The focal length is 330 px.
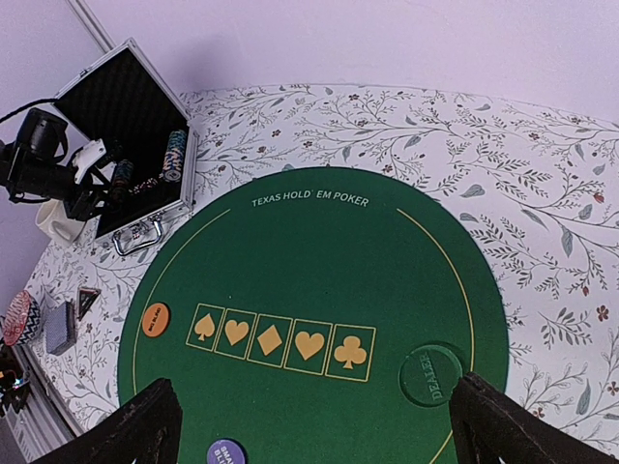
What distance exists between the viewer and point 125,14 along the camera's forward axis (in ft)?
1.873

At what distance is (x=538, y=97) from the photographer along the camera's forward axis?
1.272 ft

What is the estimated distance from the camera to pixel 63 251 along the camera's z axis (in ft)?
1.914

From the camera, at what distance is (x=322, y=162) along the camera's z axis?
462 mm

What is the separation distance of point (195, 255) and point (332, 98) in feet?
1.136

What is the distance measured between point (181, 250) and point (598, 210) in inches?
22.07

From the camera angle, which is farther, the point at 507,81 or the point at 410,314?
the point at 507,81

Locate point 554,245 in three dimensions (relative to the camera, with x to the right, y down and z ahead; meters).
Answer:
(0.267, 0.016, 0.294)

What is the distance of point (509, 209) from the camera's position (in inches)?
13.19

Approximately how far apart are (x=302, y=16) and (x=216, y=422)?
58.7 cm

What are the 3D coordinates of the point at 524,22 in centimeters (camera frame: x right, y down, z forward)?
(27.9, -27.2, 30.9)

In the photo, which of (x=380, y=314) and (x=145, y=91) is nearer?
(x=380, y=314)

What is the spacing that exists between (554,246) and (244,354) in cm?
36.3

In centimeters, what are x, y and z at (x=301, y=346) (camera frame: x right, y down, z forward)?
(-1.0, 12.0, 32.9)

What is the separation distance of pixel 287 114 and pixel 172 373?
0.448 meters

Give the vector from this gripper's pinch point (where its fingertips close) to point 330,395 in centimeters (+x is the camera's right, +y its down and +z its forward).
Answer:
(1.7, 10.7, 19.9)

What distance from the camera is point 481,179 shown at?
367 millimetres

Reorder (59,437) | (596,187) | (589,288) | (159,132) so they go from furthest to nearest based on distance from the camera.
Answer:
(159,132)
(59,437)
(596,187)
(589,288)

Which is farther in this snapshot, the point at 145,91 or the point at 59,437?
the point at 145,91

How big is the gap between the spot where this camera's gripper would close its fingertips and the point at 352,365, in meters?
0.226

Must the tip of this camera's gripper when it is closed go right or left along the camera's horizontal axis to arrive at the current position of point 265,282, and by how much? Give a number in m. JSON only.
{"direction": "left", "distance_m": 0.055}

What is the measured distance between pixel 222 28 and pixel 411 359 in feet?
2.069

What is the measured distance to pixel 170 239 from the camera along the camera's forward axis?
47.7cm

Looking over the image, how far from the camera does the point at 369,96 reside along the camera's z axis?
516 millimetres

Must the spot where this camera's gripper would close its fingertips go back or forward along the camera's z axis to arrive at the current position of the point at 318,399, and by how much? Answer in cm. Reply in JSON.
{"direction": "forward", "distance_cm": 20.0}

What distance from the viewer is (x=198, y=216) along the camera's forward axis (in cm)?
48.3

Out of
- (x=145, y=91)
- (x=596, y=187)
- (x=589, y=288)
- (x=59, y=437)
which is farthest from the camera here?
(x=145, y=91)
